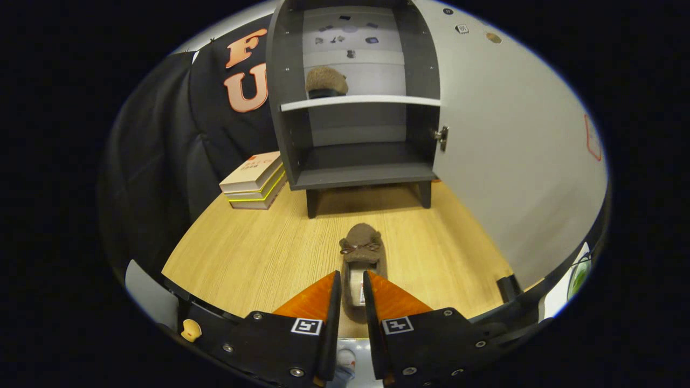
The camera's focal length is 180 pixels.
<question>How far away does the shoe cabinet at pixel (356, 108) sit from the point where this was shot?
A) 54.0 centimeters B) 20.2 centimeters C) 33.1 centimeters</question>
<answer>A)</answer>
<question>Need the farther of the point at (269, 77) and the point at (444, 179) from the camera.
A) the point at (269, 77) B) the point at (444, 179)</question>
<answer>B)</answer>
<question>Out of the wooden bench at pixel (259, 253) and the point at (246, 87), which one is the farther away?
A) the point at (246, 87) B) the wooden bench at pixel (259, 253)</question>
<answer>A)</answer>
